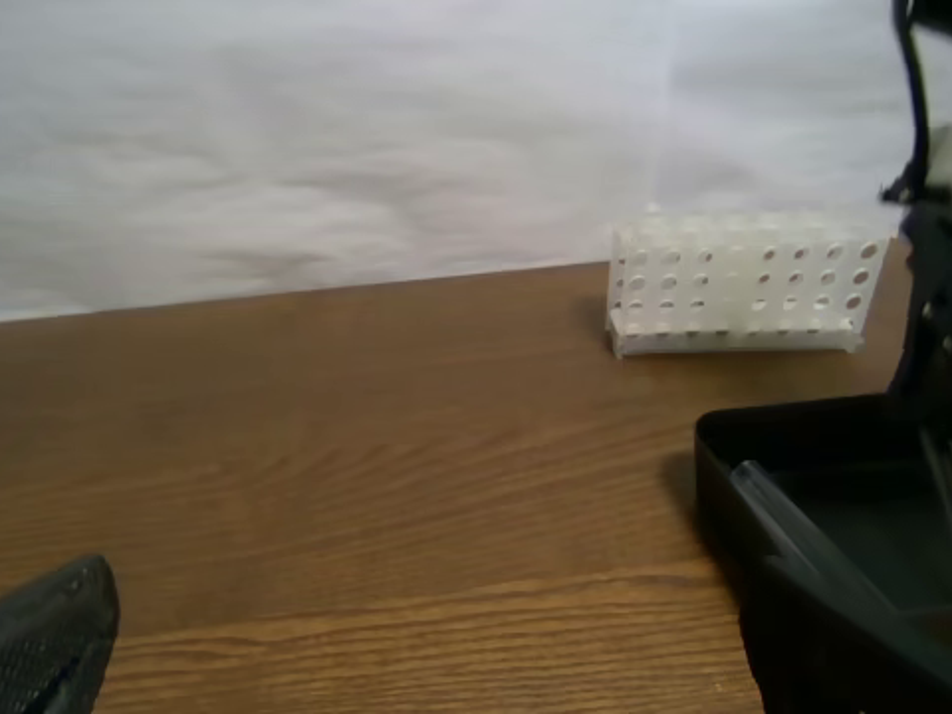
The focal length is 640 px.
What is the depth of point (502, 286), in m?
0.619
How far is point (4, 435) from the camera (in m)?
0.450
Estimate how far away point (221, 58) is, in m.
0.527
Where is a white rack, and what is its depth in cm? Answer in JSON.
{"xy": [730, 280], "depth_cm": 46.3}
